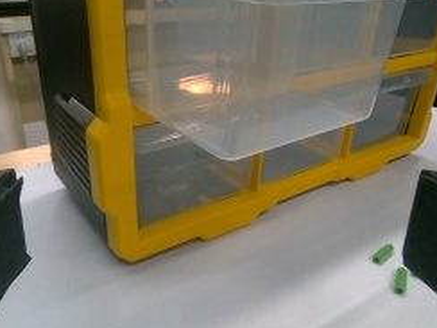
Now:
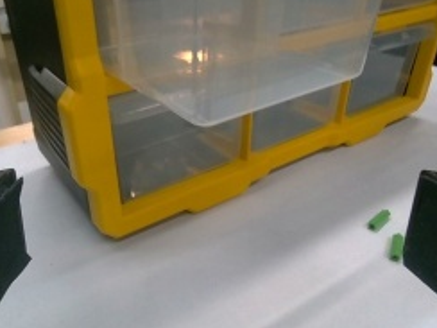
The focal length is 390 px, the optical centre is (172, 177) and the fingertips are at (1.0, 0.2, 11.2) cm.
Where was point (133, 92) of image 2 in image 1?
[157, 124]
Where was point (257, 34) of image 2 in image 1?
[270, 74]
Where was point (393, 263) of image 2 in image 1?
[397, 296]
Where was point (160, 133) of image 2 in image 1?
[175, 162]
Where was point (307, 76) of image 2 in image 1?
[317, 114]
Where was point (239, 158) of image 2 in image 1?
[249, 189]
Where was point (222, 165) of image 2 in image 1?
[233, 195]
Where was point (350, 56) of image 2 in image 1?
[355, 97]
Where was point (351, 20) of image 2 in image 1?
[358, 63]
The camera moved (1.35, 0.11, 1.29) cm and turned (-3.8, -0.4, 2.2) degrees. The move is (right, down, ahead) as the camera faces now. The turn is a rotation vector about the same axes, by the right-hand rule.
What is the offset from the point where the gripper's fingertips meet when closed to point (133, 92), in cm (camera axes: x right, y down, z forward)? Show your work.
Same point in image 1: (157, 124)
Lens distortion: small
Corrected for the turn = (157, 124) rotated by (3.8, 0.4, -2.2) degrees = (157, 98)
Shift in x = 157 - 133 = 24 px
Pixels from centre = 157 - 172 = -15 px
Depth = (focal length * move right - pixels from centre * move ahead) / shift = (390 * 1.35 - (-15) * 1.29) / 24 = (526.5 - (-19.35)) / 24 = 545.85 / 24 = 22.7 cm
Right of the camera = (x - centre x) * depth / focal length = (133 - 172) * 22.7 / 390 = -2.3 cm
Down from the camera = (y - centre y) * depth / focal length = (92 - 177) * 22.7 / 390 = -4.9 cm
From the fingertips = (right, down, depth) - fingertips = (-2.3, -4.9, 22.7) - (1.0, 0.2, 11.2) = (-3.3, -5.1, 11.5) cm
Between the fingers? no
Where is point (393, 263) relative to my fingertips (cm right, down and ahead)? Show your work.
Same point in image 1: (397, 296)
Lens distortion: small
Corrected for the turn = (397, 296) rotated by (3.8, 0.4, -2.2) degrees = (401, 260)
Shift in x = 401 - 393 = 8 px, too small to triangulate
Depth by eye: about 25.9 cm
Right of the camera = (x - centre x) * depth / focal length = (393 - 172) * 25.9 / 390 = 14.7 cm
Down from the camera = (y - centre y) * depth / focal length = (263 - 177) * 25.9 / 390 = 5.7 cm
From the fingertips = (right, down, depth) - fingertips = (14.7, 5.7, 25.9) - (1.0, 0.2, 11.2) = (13.7, 5.5, 14.7) cm
Between the fingers? no
